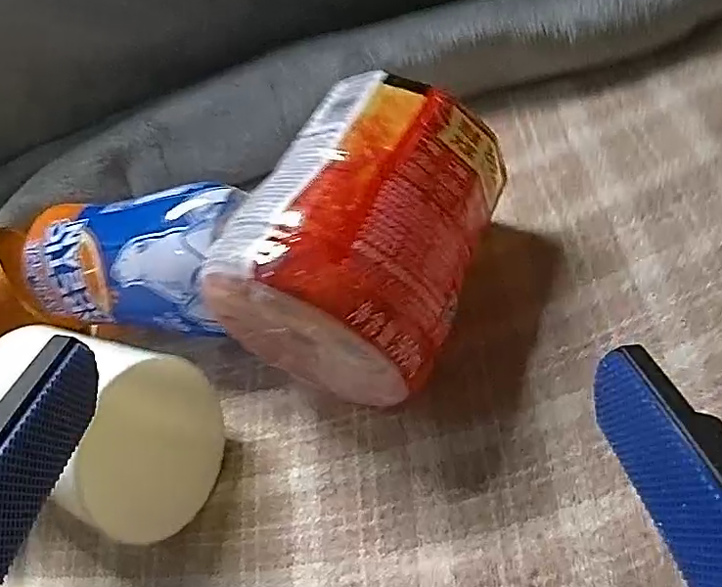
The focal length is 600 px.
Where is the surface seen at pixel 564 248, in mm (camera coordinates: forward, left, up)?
(231, -81, 16)

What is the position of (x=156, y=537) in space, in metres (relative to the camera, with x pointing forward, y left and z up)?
(0.204, 0.074, -0.094)

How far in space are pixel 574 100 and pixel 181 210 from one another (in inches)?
7.42

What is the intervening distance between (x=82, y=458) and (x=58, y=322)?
0.12 meters

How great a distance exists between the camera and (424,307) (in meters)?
0.18

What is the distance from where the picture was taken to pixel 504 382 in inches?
8.35

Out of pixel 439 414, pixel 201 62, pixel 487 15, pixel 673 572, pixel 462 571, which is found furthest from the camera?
pixel 201 62

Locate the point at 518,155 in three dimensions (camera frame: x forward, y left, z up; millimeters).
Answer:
(266, -73, 62)

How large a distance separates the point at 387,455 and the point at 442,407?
26 mm

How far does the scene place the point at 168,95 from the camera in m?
0.33

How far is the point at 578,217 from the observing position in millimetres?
235

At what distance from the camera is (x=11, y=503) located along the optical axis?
78 millimetres

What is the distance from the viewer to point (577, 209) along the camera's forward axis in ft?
0.78

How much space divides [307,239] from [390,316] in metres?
0.03

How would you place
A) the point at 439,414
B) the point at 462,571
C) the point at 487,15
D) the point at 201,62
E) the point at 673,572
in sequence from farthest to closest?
the point at 201,62
the point at 487,15
the point at 439,414
the point at 462,571
the point at 673,572

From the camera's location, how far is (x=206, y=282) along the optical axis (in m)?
0.19

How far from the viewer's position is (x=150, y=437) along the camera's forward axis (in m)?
0.20

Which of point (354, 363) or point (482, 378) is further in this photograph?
point (482, 378)

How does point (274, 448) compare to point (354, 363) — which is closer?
point (354, 363)

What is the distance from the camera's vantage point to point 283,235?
0.570 ft

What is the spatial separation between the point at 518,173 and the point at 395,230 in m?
0.11

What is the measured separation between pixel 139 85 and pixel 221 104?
6.5 cm

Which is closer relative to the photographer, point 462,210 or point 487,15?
point 462,210
